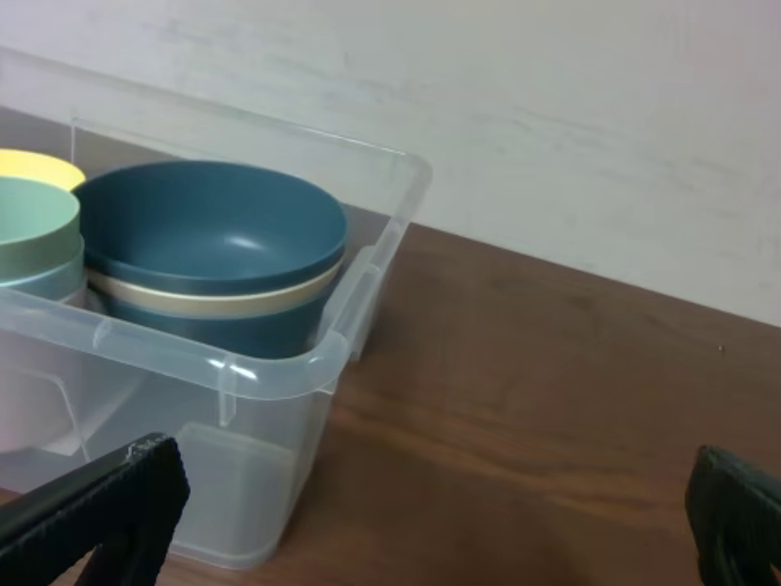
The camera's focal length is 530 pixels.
Still short of the white bowl near x=199, y=306 after the jaws advance 90 mm straight ahead? Reply YES or NO.
=> YES
Still short of the container near x=174, y=376 after the jaws advance 30 mm straight ahead? Reply YES or NO.
=> YES
Still short of the blue bowl near x=199, y=227 after the jaws advance 140 mm straight ahead? Reply YES or NO.
=> YES
Which way must you shift to be aligned with the white bowl near x=199, y=306: left or right?
=> I'm going with left.
